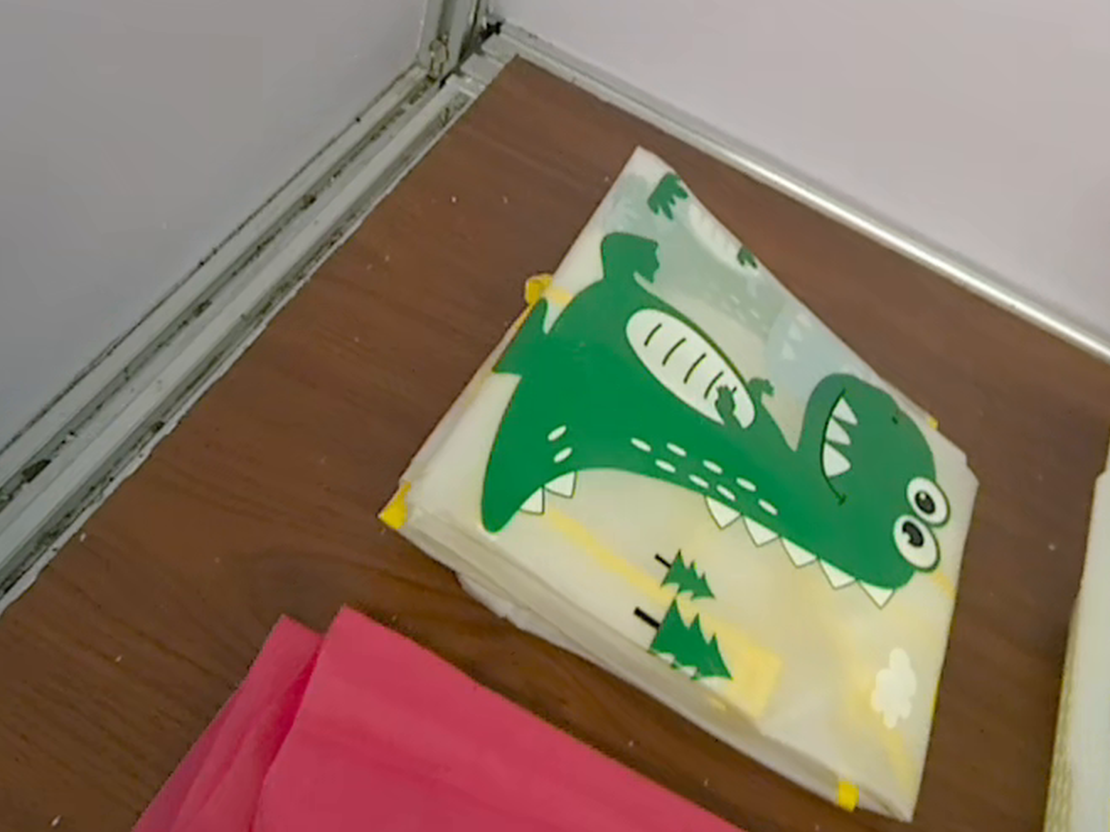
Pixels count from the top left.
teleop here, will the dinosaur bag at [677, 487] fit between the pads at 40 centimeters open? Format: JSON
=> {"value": true}
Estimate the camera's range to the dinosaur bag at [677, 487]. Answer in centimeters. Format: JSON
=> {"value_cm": 47.4}
